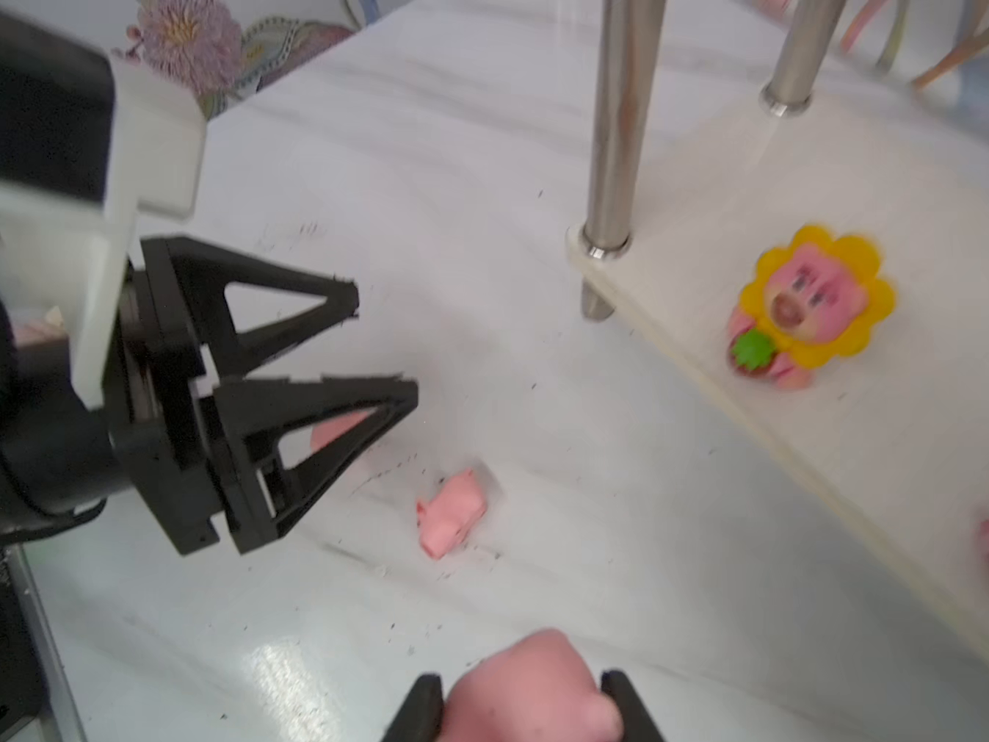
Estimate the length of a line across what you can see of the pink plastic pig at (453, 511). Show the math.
Actual span: about 4.2 cm
Opposite edges: (419, 537), (482, 490)
Span in pixels = sqrt((482 - 419)^2 + (537 - 490)^2) = 79 px
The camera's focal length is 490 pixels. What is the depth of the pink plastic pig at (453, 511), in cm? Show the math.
Depth = focal length * actual span / span in pixels = 490 * 4.2 / 79 = 26.1 cm
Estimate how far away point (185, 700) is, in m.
0.275
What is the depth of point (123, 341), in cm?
16.9
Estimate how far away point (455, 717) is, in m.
0.084
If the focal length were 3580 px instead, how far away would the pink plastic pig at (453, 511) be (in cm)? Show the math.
Depth = focal length * actual span / span in pixels = 3580 * 4.2 / 79 = 190.3 cm
